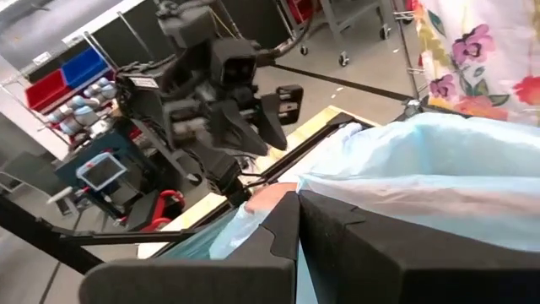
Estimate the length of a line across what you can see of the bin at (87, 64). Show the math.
True span ≈ 49.2 cm
Endpoints: (65, 80), (100, 56)
Span in pixels = √((100 - 65)² + (80 - 56)²) = 42 px
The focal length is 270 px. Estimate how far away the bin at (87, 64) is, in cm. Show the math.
Distance = focal length · true span / span in pixels = 270 · 49.2 / 42 = 316.3 cm
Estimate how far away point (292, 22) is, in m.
4.324
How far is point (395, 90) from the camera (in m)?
2.257
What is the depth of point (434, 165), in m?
0.220
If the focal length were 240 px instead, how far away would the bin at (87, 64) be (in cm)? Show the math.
Distance = focal length · true span / span in pixels = 240 · 49.2 / 42 = 281.1 cm
